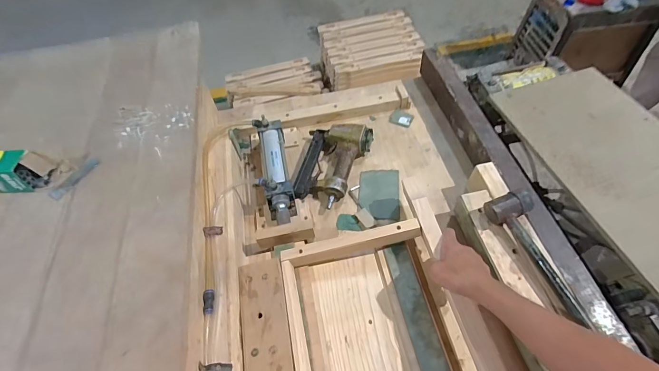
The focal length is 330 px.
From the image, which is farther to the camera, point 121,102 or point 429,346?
point 121,102

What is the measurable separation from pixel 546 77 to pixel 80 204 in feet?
3.566

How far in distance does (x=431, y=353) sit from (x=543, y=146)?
1.525 feet

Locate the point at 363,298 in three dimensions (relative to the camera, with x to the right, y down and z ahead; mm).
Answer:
(64, 217, 633)

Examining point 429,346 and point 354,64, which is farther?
point 354,64

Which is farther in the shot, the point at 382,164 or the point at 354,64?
the point at 354,64

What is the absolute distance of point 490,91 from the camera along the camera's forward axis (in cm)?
81.4

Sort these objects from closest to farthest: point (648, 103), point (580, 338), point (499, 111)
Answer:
1. point (580, 338)
2. point (499, 111)
3. point (648, 103)

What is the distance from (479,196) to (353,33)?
1.513 m

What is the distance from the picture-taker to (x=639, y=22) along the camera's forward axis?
1.795 m

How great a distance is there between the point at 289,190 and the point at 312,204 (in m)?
0.074

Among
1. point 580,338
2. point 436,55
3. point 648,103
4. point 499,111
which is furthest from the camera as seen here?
point 648,103

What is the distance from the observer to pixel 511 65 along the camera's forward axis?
3.501 ft

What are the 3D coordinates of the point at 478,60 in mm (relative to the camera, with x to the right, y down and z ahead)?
(1088, -911, 2416)

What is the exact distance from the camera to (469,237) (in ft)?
2.227

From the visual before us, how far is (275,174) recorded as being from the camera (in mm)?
739

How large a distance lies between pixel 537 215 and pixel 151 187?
73.6 cm

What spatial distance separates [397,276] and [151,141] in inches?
22.98

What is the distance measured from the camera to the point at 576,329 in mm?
383

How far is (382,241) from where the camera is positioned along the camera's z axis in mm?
686

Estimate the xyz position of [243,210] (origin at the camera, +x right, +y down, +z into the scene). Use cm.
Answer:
(-20.0, 5.8, 77.3)

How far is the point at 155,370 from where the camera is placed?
0.457m

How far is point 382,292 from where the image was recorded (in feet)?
2.083
